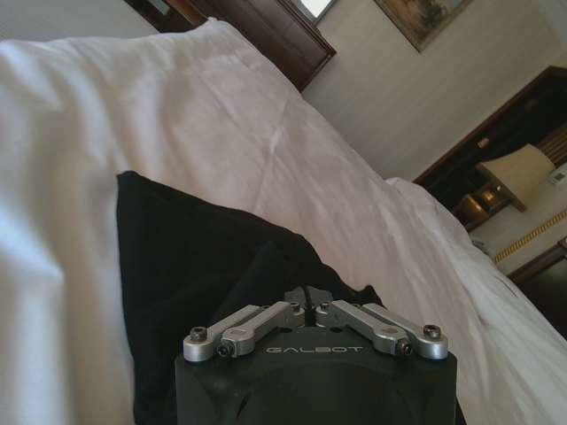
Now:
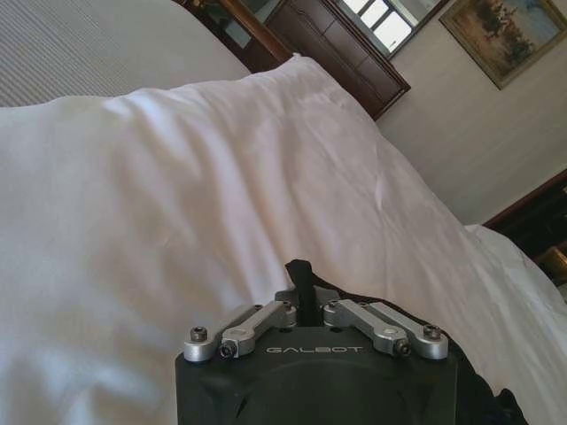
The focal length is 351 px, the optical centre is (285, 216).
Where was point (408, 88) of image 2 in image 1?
[334, 53]
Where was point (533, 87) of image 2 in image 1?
[448, 49]
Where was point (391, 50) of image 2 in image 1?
[316, 16]
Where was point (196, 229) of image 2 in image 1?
[46, 144]
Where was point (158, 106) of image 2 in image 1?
[20, 52]
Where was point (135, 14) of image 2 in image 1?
out of view
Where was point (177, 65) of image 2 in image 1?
[76, 28]
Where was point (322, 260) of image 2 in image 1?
[189, 183]
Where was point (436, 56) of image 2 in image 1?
[359, 20]
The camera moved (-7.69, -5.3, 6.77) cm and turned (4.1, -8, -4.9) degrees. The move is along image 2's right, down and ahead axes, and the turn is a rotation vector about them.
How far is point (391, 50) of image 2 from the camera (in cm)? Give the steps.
Match in image 1: (316, 16)
Lens distortion: small
Without the rotation = (316, 16) rotated by (-4.1, 8, 4.9) degrees = (380, 49)
Parallax in x = 380 − 391 = -11 px
Pixels from centre = 380 − 285 = 95 px
Depth = (focal length × move right − pixels from centre × move ahead) ÷ parallax = (351 × (-7.69) − 95 × 6.77) ÷ (-11) = (-2699.19 − 643.15) ÷ (-11) = -3342.34 ÷ (-11) = 303.8 cm
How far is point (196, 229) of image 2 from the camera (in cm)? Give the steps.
Match in image 1: (46, 144)
Lens distortion: small
Without the rotation = (46, 144) rotated by (-4.1, 8, 4.9) degrees = (120, 158)
Parallax in x = 120 − 196 = -76 px
Pixels from centre = 120 − 285 = -165 px
Depth = (focal length × move right − pixels from centre × move ahead) ÷ parallax = (351 × (-7.69) − (-165) × 6.77) ÷ (-76) = (-2699.19 − (-1117.05)) ÷ (-76) = -1582.14 ÷ (-76) = 20.8 cm
